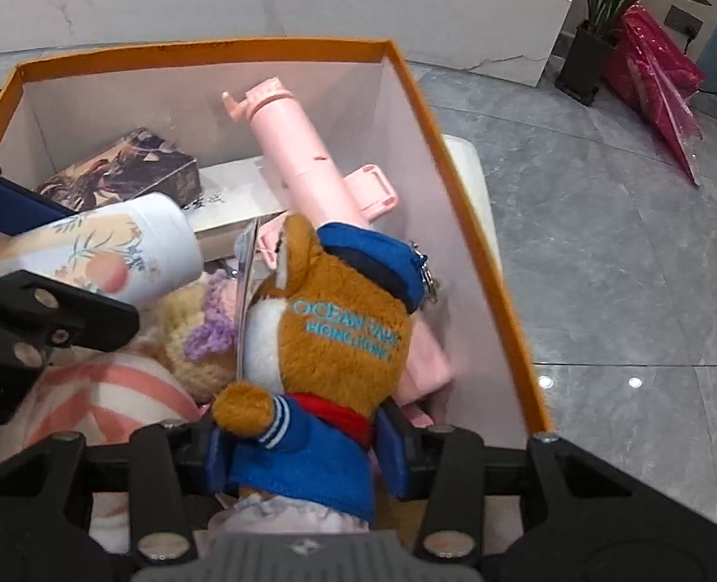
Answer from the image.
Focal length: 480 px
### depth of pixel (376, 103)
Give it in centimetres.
It's 27.8 cm away.

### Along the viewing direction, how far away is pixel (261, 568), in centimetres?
Pixel (261, 568) sits about 5.0 cm away.

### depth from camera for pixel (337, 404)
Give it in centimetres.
About 12.4 cm.

